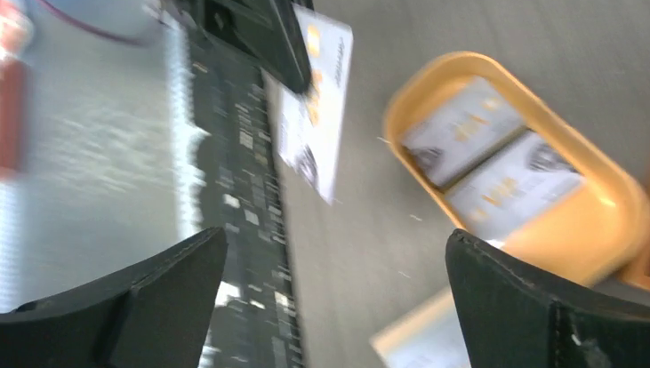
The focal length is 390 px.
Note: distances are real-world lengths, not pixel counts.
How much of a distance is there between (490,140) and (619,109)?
0.093 m

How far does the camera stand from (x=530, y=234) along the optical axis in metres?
0.283

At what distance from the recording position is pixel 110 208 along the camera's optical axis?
51.4 cm

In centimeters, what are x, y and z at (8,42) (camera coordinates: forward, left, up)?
(72.3, 57.5, 25.8)

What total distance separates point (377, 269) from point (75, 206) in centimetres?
45.2

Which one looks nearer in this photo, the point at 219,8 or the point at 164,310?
the point at 164,310

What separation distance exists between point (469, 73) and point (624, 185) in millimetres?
140

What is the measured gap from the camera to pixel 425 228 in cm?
32.5

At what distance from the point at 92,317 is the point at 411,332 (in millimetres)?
275

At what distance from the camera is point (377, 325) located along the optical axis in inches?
12.90

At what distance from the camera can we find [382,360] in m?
0.320

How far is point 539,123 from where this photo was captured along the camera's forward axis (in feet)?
0.947

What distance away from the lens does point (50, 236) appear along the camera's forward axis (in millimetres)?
563

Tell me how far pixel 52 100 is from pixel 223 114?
0.370m

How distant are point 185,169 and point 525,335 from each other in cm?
43.7

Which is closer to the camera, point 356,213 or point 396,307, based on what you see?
point 396,307

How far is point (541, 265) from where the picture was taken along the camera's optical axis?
0.911ft

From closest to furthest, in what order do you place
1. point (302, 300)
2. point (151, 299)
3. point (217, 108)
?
point (151, 299) < point (302, 300) < point (217, 108)

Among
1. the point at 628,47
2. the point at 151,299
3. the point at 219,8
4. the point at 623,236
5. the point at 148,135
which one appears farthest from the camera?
the point at 148,135

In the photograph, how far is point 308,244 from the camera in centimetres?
37.3

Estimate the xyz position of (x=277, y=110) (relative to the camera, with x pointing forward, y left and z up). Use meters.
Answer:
(0.423, 0.051, 0.080)

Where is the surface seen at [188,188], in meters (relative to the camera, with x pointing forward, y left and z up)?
(0.456, 0.159, -0.005)

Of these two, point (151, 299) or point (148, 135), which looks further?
point (148, 135)
